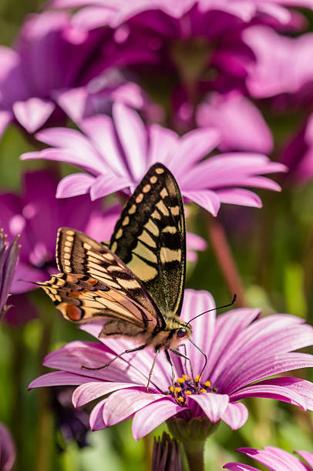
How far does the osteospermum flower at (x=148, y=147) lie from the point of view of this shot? 29.2 cm
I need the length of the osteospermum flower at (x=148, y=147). 6.8 cm
